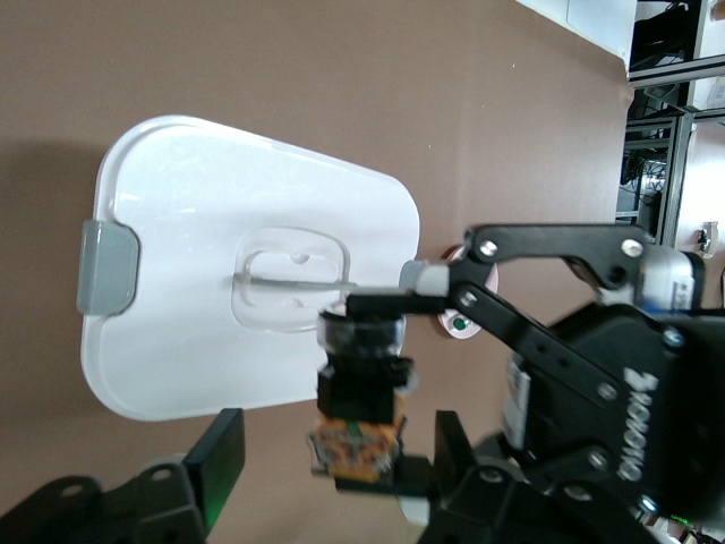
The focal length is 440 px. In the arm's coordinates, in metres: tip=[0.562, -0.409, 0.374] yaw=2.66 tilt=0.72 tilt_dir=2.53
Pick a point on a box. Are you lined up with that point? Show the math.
Box: pixel (204, 285)
Going straight down, the gripper lands at: (158, 325)
Gap right in the image ≈ 0.038 m
Gap up in the image ≈ 0.025 m
Image right, in the arm's axes = (cos(yaw), sin(yaw)) = (cos(2.66), sin(2.66)) = (-0.886, 0.463)
Image up, in the arm's axes = (-sin(yaw), cos(yaw)) = (-0.463, -0.886)
Move = gap right × image right + gap up × image up = 0.038 × (-0.886, 0.463) + 0.025 × (-0.463, -0.886) = (-0.045, -0.005) m
Goal = tip + move = (0.562, -0.409) + (-0.045, -0.005) = (0.517, -0.414) m
Length of the move = √((-0.045)² + (-0.005)²) = 0.045 m
Lined up (within 0.02 m)? 0.045 ≥ 0.02, so no
